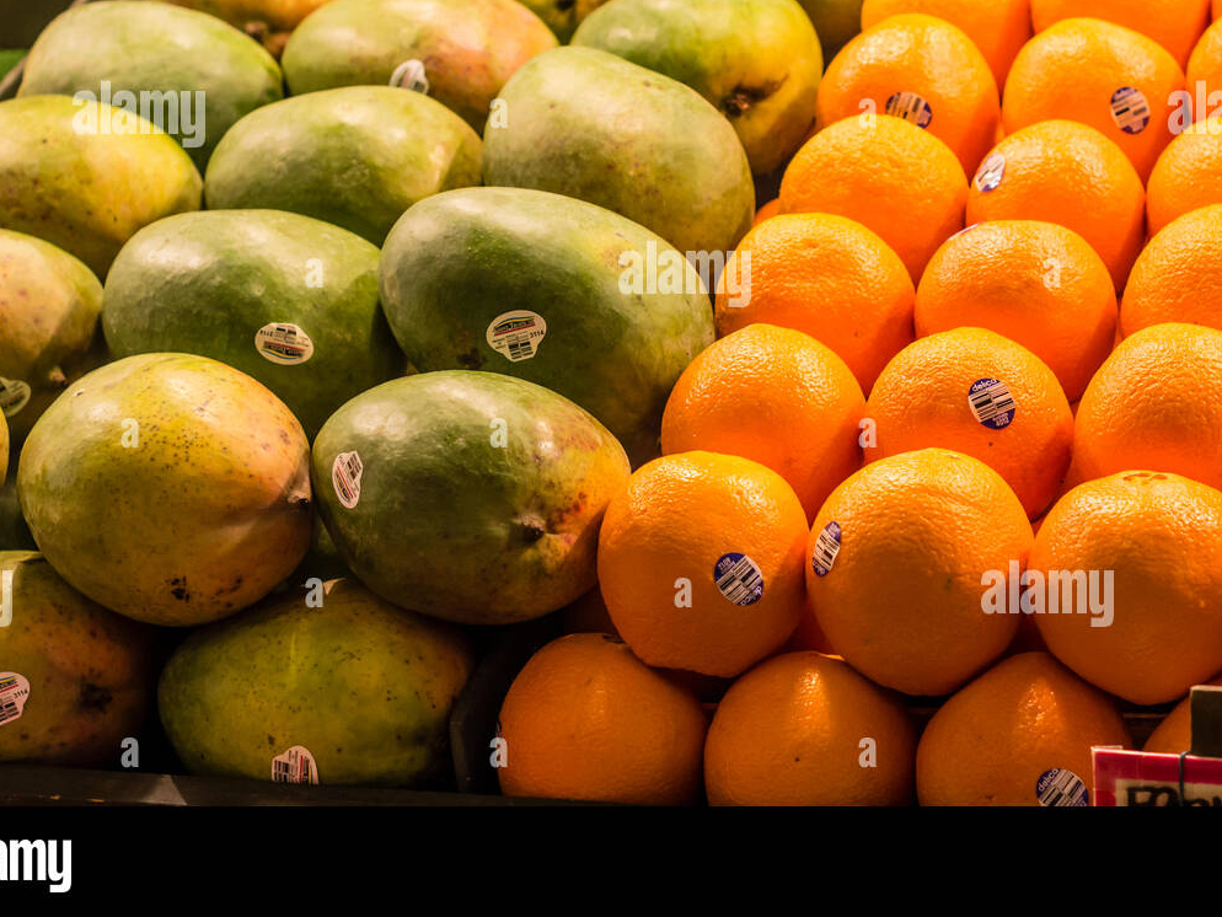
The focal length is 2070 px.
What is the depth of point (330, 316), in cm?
82.7
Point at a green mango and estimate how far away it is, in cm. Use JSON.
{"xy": [546, 299], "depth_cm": 80.1}
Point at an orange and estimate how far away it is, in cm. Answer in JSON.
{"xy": [915, 569], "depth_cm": 69.0}
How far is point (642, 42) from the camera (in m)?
0.953
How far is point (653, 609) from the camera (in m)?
0.724
